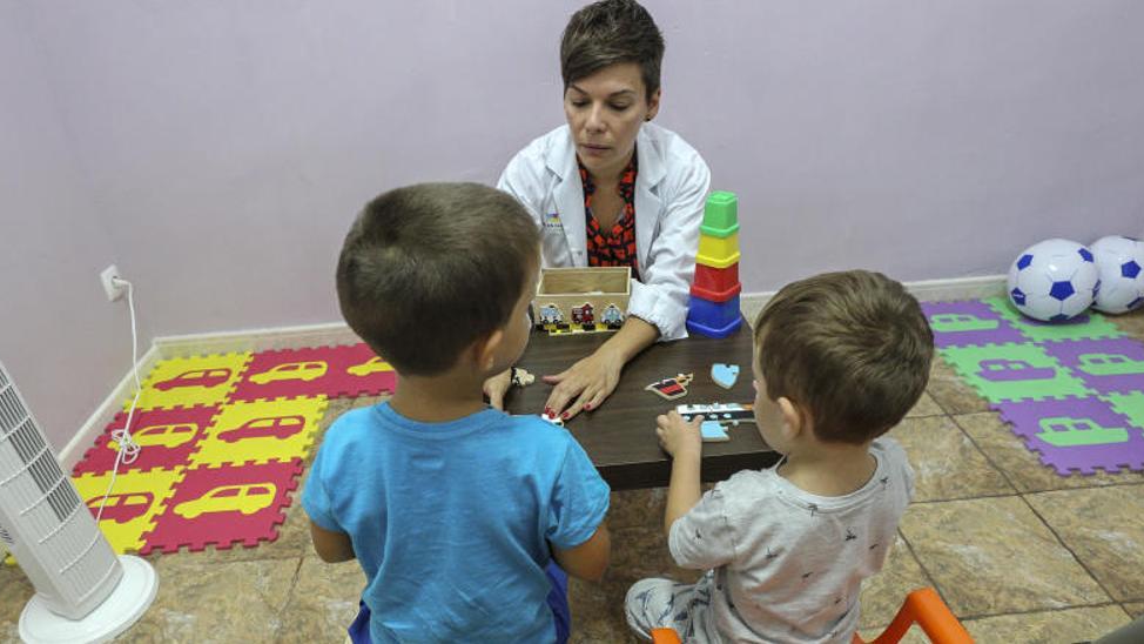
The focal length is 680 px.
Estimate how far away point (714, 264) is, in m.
1.398
